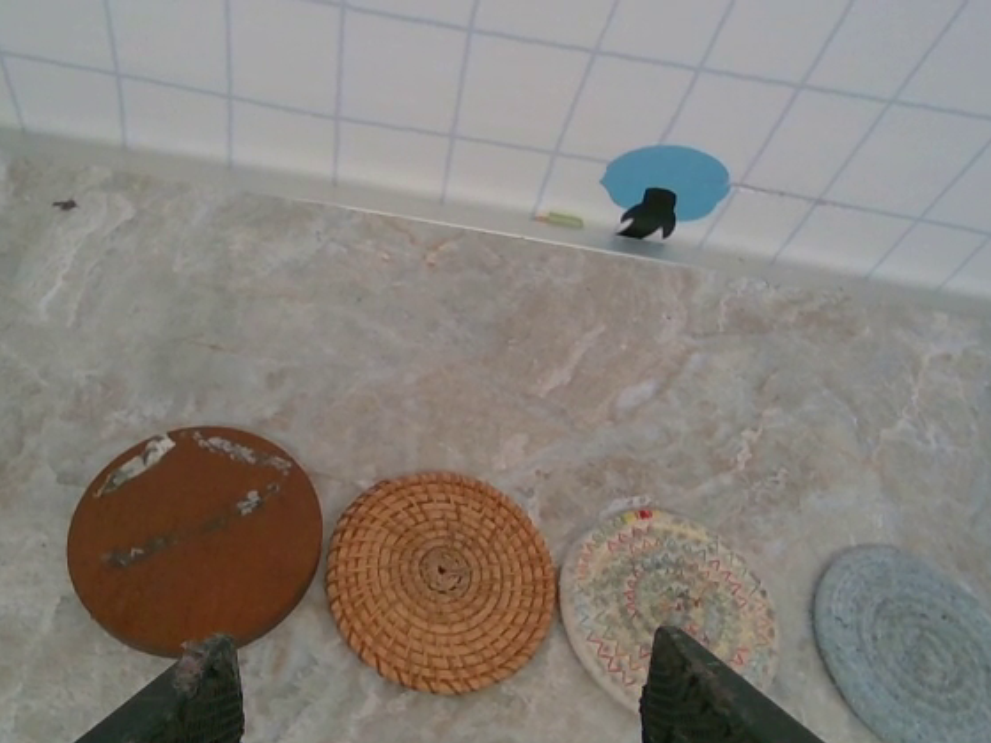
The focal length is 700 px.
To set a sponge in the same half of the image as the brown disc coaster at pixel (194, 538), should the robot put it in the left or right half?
left
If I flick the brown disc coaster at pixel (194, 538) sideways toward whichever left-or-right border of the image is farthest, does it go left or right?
right
